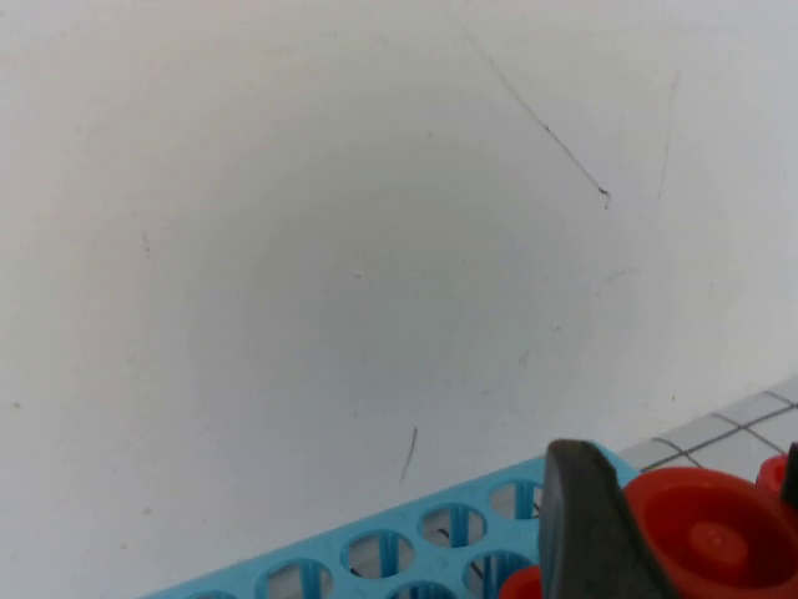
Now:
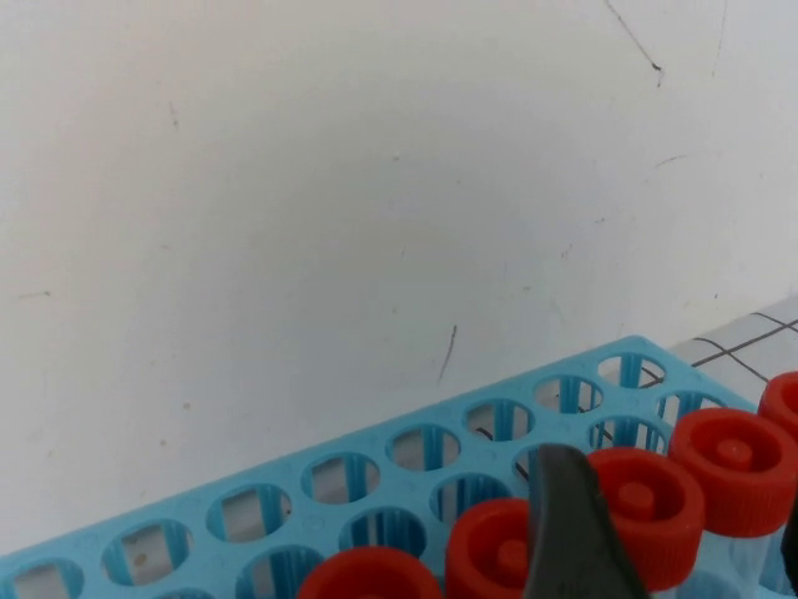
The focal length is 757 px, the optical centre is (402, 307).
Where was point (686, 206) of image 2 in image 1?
[638, 315]
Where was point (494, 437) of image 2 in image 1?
[450, 542]
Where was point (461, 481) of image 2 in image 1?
[414, 588]
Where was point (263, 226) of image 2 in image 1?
[229, 338]
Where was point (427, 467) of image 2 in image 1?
[382, 573]
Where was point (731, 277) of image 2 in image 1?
[686, 381]
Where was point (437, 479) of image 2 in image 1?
[389, 587]
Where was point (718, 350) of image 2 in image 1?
[675, 451]
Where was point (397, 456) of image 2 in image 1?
[353, 561]
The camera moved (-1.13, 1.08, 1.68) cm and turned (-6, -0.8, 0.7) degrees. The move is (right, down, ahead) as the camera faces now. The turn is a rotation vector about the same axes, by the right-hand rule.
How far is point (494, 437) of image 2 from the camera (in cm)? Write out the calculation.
Match in image 1: (450, 542)
Lens distortion: small
With the camera's turn undone = (450, 542) rotated by (6, 0.8, -0.7) degrees = (462, 457)
Parallax in x = 462 - 494 = -32 px
Pixels from centre = 462 - 402 = 60 px
Depth = (focal length × move right - pixels from centre × move ahead) / parallax = (757 × (-1.13) - 60 × 1.68) / (-32) = (-855.41 - 100.8) / (-32) = -956.21 / (-32) = 29.9 cm
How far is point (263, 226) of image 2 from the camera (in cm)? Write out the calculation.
Match in image 1: (229, 338)
Lens distortion: small
With the camera's turn undone = (229, 338) rotated by (6, 0.8, -0.7) degrees = (240, 261)
Parallax in y = 261 - 226 = 35 px
Pixels from centre = 261 - 307 = -46 px
Depth = (focal length × move down - pixels from centre × move ahead) / parallax = (757 × 1.08 - (-46) × 1.68) / 35 = (817.56 - (-77.28)) / 35 = 894.84 / 35 = 25.6 cm
